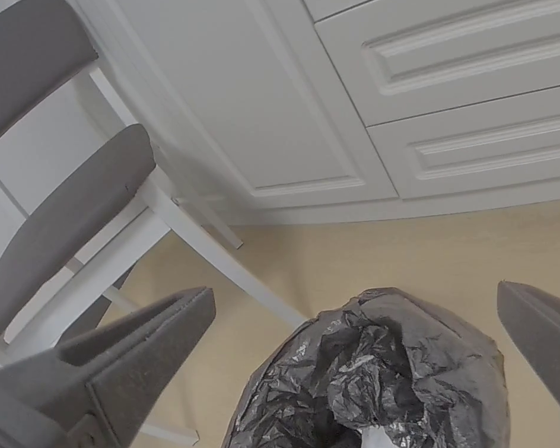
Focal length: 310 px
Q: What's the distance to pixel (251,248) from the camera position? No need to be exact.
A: 87 centimetres from the camera.
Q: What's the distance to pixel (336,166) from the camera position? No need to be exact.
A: 56 centimetres from the camera.
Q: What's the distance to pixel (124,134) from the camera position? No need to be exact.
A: 55 centimetres from the camera.
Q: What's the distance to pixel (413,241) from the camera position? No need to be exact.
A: 59 centimetres from the camera.
